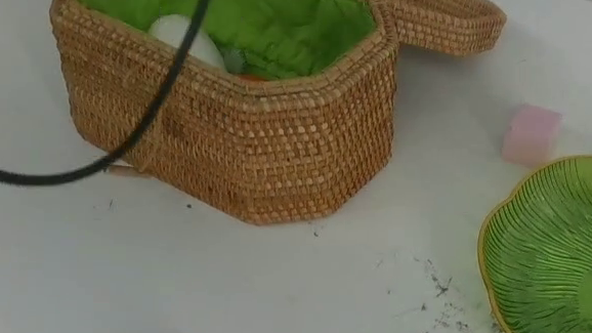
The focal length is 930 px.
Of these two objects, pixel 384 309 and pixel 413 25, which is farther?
pixel 413 25

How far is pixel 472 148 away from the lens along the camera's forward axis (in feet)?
2.532

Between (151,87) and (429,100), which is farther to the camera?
(429,100)

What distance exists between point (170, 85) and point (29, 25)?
35.7 centimetres

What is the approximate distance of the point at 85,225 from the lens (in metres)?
0.717

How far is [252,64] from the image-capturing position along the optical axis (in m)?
0.800

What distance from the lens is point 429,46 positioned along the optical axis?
76.8cm

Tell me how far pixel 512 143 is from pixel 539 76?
129 millimetres

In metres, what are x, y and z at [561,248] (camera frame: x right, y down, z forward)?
(0.194, 0.060, 0.672)

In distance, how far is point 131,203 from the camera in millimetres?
734

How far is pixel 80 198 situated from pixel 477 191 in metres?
0.315

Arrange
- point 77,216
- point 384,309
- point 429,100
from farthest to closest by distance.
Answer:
point 429,100 > point 77,216 > point 384,309

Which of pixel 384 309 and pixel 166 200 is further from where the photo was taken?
pixel 166 200

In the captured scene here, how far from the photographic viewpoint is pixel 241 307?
2.127 feet

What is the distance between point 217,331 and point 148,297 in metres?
0.061

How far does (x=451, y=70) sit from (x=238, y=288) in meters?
0.322

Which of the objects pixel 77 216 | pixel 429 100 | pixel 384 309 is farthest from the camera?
pixel 429 100

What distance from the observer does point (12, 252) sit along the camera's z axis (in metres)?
0.698

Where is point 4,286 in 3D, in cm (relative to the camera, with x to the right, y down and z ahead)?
(-21.0, 8.7, 67.3)

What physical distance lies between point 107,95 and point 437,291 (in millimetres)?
296

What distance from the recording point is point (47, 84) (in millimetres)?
861

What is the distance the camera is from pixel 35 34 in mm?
927

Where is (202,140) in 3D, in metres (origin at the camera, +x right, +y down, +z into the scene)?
(-0.068, -0.019, 0.678)
